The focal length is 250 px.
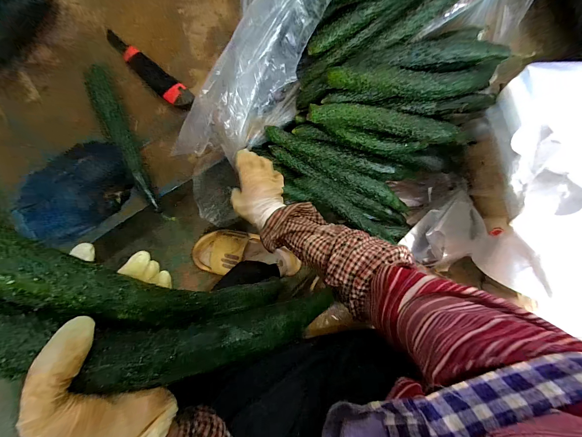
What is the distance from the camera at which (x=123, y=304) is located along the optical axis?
185mm

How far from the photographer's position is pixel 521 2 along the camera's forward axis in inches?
16.01

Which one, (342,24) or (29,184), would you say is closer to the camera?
(342,24)

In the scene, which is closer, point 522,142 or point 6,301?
point 6,301

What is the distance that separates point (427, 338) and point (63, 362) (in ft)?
0.80

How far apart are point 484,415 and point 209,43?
0.57 meters

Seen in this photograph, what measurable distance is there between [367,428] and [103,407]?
176 mm

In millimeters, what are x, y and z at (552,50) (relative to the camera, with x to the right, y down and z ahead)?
(575, -369, 549)

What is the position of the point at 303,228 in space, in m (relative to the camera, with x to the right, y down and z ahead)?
(0.017, 0.014, 0.346)

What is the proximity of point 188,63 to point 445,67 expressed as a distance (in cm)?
43.0

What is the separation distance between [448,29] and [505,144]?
224mm

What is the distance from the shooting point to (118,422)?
159mm

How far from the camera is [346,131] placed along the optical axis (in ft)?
1.33

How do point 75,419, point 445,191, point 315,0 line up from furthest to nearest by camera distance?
point 445,191
point 315,0
point 75,419

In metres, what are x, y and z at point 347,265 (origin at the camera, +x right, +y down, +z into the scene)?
(0.065, 0.054, 0.284)

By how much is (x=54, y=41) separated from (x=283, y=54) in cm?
44.7

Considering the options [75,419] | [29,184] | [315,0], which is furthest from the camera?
[29,184]

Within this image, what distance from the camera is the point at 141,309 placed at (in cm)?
19.3

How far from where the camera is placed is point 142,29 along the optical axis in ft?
1.42

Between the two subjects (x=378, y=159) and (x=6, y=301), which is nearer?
(x=6, y=301)

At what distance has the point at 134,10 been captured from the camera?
0.43 metres

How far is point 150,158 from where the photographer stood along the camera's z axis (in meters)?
0.48

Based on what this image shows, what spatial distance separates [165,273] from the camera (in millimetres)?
235
